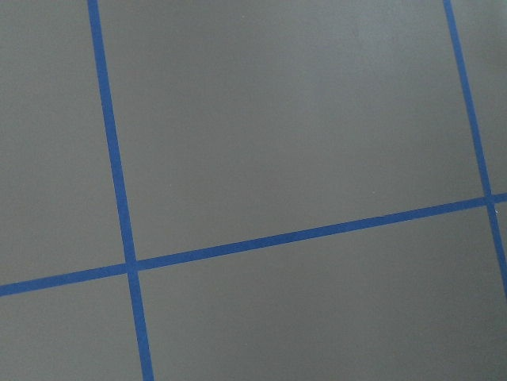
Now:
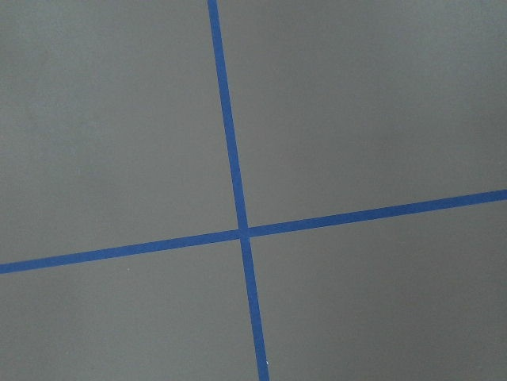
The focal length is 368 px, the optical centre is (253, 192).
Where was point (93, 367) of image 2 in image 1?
out of view
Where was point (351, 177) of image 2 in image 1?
[241, 206]
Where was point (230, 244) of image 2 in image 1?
[117, 278]
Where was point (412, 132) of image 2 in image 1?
[298, 163]
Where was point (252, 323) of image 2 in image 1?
[141, 360]
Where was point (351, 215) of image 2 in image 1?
[241, 244]
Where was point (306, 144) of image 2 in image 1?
[197, 173]
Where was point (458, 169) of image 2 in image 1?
[338, 198]
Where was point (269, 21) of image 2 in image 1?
[158, 45]
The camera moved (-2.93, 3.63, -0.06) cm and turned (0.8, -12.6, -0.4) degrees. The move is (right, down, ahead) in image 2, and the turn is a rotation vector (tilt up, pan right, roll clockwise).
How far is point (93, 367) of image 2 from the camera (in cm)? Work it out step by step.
Match in image 1: out of view, so can't triangulate
Depth by eye: about 38.2 cm
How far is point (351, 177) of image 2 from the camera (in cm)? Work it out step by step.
Match in image 1: (241, 206)
Lens distortion: small
Without the rotation = (241, 206) rotated by (-0.8, 12.6, 0.4) degrees = (323, 212)
Shift in y = 212 - 177 = 35 px
Pixels from centre = 212 - 192 = 20 px
Depth = (focal length * move down - pixels from centre * move ahead) / shift = (368 * 3.63 - 20 * (-0.06)) / 35 = (1335.84 - (-1.2)) / 35 = 1337.04 / 35 = 38.2 cm
